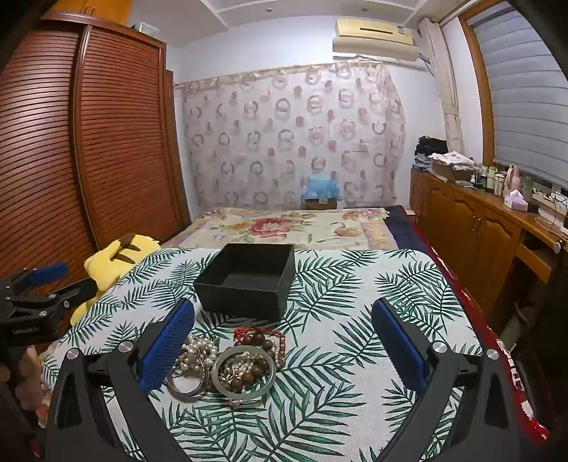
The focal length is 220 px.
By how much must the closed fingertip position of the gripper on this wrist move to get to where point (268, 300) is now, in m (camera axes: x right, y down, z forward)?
(-0.020, 0.042, 0.146)

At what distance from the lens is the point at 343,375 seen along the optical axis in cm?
20.3

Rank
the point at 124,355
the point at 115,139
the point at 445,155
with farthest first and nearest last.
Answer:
the point at 445,155, the point at 115,139, the point at 124,355

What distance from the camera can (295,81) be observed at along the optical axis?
1.743 meters

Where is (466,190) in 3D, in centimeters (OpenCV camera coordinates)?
(125.8, -33.7, 108.2)

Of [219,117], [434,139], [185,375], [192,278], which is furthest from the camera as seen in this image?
[219,117]

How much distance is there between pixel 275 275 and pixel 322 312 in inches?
4.83

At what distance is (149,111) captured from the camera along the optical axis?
0.991m

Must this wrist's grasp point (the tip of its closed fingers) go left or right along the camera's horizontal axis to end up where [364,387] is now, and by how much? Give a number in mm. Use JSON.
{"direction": "right", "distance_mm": 86}

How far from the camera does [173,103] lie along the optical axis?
72.10 inches

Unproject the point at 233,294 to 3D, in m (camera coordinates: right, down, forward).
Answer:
(-0.067, 0.074, 0.284)

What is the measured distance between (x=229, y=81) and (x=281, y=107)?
65.4 cm

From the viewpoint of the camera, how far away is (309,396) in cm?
18.5

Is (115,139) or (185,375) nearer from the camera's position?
(185,375)

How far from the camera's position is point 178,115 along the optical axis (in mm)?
1934

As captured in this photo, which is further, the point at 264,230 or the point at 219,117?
the point at 219,117

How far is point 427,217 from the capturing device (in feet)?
5.514

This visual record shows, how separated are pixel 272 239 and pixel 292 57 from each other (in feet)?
6.179

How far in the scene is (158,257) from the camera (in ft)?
1.636

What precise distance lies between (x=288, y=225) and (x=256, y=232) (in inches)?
8.17

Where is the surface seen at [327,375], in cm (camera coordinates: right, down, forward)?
(4.9, 15.1, 20.6)

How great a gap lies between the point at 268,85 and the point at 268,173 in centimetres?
94.7

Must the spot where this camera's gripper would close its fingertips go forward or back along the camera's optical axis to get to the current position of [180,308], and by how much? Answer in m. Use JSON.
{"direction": "back", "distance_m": 0.035}

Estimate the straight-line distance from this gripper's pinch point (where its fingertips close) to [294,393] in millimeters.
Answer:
141

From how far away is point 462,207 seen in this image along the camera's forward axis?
3.683 ft

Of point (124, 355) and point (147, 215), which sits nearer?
point (124, 355)

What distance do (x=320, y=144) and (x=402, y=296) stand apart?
2.001 meters
